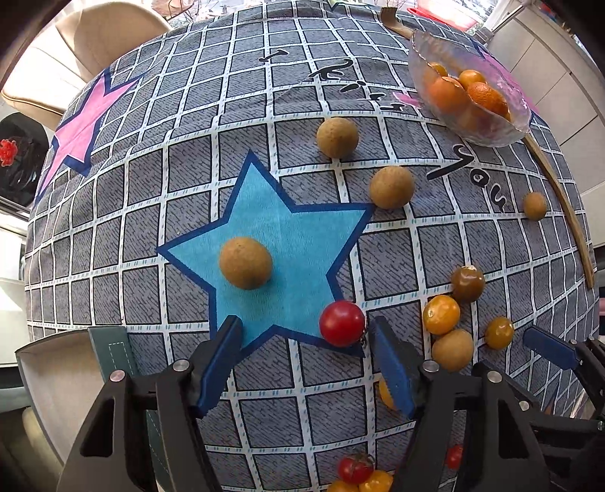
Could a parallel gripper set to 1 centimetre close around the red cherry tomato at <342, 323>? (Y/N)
N
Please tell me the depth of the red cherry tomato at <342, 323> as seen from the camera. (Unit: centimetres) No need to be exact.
11 centimetres
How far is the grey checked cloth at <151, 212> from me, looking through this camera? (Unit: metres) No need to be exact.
0.14 metres
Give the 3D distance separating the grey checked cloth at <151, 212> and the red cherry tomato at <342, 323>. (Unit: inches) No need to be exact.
6 inches
